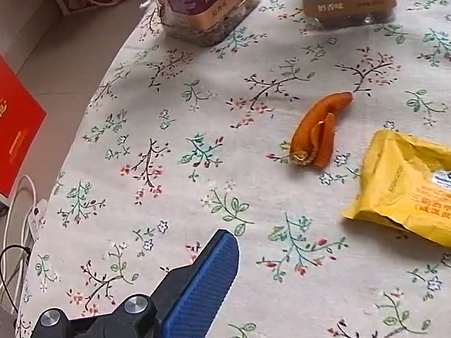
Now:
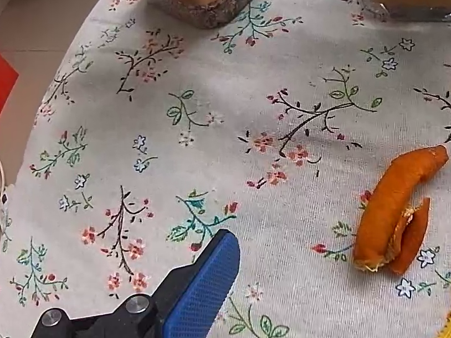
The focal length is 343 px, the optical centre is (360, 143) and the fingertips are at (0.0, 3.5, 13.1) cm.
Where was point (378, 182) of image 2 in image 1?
[306, 114]
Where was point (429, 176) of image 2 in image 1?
[337, 108]
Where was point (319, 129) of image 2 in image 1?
[274, 92]
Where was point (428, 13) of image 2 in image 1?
[348, 20]
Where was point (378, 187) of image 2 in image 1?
[306, 117]
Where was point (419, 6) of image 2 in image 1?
[340, 16]
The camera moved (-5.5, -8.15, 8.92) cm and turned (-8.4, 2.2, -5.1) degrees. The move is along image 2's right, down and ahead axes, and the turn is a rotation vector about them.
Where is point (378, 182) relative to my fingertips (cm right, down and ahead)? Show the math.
Match in image 1: (306, 114)
Lens distortion: small
Without the rotation = (306, 114) rotated by (8.4, -2.2, 5.1) degrees = (296, 57)
Shift in y = 57 - 182 = -125 px
Pixels from centre = 57 - 143 = -86 px
Depth = (focal length * move down - pixels from centre * move ahead) / shift = (343 * (-8.15) - (-86) * 8.92) / (-125) = (-2795.45 - (-767.12)) / (-125) = -2028.33 / (-125) = 16.2 cm
Right of the camera = (x - centre x) * depth / focal length = (378 - 360) * 16.2 / 343 = 0.9 cm
Down from the camera = (y - centre y) * depth / focal length = (182 - 143) * 16.2 / 343 = 1.8 cm
Offset = (right, down, depth) - fingertips = (0.9, 1.8, 16.2) - (0.0, 3.5, 13.1) = (0.9, -1.7, 3.1) cm
If I closed now, would that point be between the fingertips? no
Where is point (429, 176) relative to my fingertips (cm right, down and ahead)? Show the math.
Match in image 1: (337, 108)
Lens distortion: small
Without the rotation = (337, 108) rotated by (8.4, -2.2, 5.1) degrees = (329, 53)
Shift in y = 53 - 176 = -123 px
Pixels from centre = 53 - 143 = -90 px
Depth = (focal length * move down - pixels from centre * move ahead) / shift = (343 * (-8.15) - (-90) * 8.92) / (-123) = (-2795.45 - (-802.8)) / (-123) = -1992.65 / (-123) = 16.2 cm
Right of the camera = (x - centre x) * depth / focal length = (429 - 360) * 16.2 / 343 = 3.3 cm
Down from the camera = (y - centre y) * depth / focal length = (176 - 143) * 16.2 / 343 = 1.6 cm
Offset = (right, down, depth) - fingertips = (3.3, 1.6, 16.2) - (0.0, 3.5, 13.1) = (3.3, -1.9, 3.1) cm
If I closed now, would that point be between the fingertips? no
